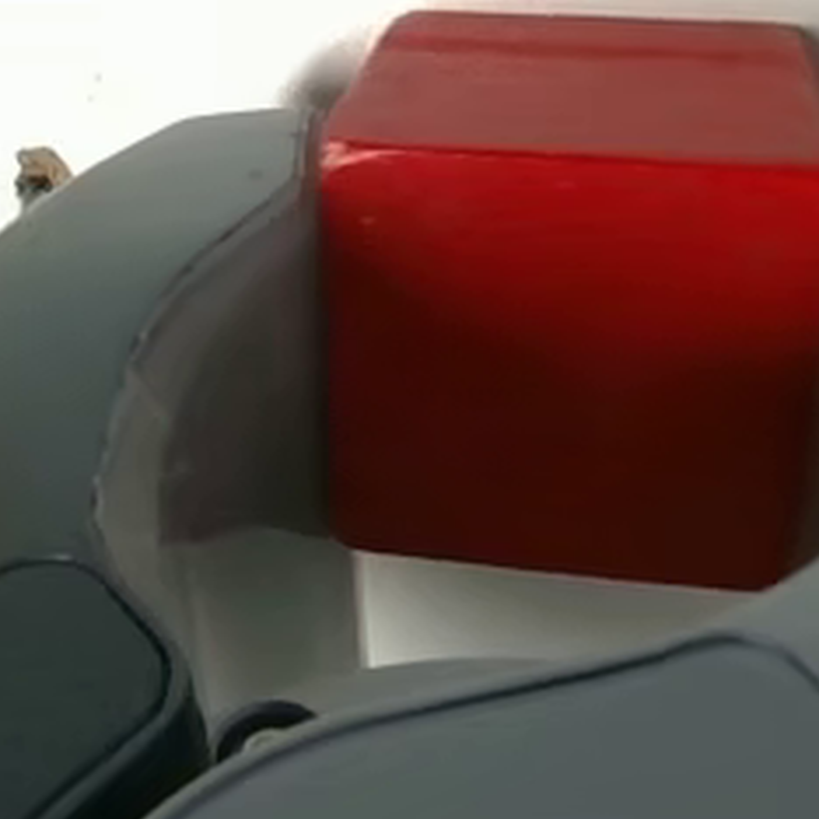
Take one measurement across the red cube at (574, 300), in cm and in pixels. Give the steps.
Real size ≈ 5.3 cm
Endpoints: (563, 572), (586, 19)
Apparent size = sqrt((586 - 563)^2 + (572 - 19)^2) = 553 px
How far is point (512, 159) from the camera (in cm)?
10.3
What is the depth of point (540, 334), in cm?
10.9
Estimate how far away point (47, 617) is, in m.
0.07
